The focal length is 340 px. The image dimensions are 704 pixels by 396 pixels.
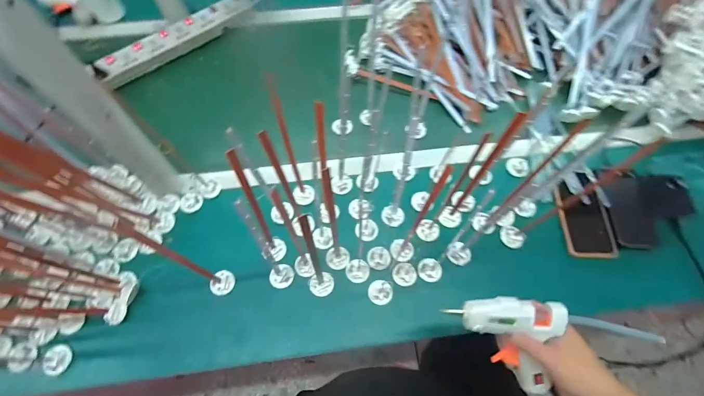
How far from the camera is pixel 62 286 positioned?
53.7 centimetres

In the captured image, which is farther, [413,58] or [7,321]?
[413,58]

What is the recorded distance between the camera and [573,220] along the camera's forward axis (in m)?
0.597

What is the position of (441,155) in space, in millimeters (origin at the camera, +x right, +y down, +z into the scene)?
(165, -78, 630)

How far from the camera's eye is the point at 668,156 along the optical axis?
2.094 ft

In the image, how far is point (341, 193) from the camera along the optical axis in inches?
24.81

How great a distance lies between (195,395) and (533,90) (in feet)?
4.280

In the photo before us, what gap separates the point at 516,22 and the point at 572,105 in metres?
0.218

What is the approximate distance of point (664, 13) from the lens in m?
0.703

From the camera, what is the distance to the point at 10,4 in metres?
0.308

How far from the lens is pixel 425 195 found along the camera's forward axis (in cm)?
63.6

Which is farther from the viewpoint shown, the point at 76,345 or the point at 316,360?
the point at 316,360

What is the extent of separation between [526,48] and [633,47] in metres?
0.219

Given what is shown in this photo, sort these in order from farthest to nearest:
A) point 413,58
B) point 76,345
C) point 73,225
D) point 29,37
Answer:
point 413,58 → point 73,225 → point 76,345 → point 29,37

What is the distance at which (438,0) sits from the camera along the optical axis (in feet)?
2.304

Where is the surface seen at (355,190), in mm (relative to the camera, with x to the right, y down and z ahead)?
(7, -13, 635)

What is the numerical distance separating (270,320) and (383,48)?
58.5 centimetres

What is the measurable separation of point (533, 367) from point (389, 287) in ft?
0.730

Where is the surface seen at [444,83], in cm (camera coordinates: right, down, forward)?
(19.1, -23.5, 70.2)

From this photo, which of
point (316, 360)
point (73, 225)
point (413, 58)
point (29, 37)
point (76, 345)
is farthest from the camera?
point (316, 360)

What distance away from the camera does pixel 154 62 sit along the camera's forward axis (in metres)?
0.733

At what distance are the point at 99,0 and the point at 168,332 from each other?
73.9 centimetres

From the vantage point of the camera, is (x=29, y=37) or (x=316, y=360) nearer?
(x=29, y=37)
